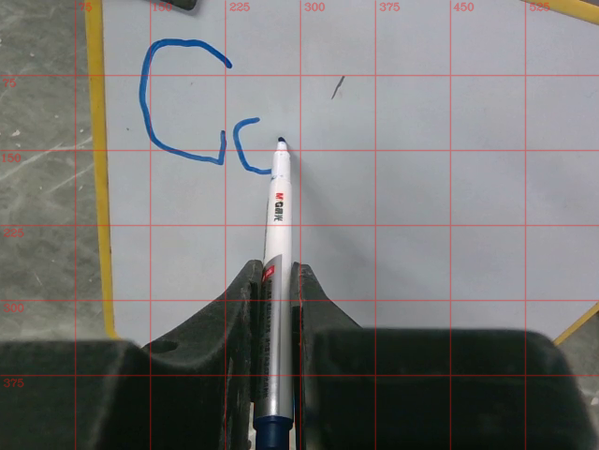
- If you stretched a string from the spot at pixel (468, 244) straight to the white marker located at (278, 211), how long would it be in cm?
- They're about 14.9 cm apart.
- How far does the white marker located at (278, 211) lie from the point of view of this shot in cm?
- I'd say 15.3 cm.
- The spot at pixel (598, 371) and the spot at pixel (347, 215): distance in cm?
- 38.6 cm
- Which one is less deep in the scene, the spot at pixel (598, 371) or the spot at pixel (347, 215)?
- the spot at pixel (347, 215)
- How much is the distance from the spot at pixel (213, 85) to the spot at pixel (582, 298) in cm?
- Roughly 29.4 cm in a straight line.
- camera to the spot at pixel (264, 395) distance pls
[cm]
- Roughly 10.3 cm.
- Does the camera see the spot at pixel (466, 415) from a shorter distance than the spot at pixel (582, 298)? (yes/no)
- yes
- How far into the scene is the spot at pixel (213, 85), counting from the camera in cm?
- Maybe 17.7 cm.
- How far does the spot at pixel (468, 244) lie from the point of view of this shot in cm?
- Close to 25.0 cm.
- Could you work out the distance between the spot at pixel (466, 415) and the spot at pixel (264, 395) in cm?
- They're about 8.0 cm apart.
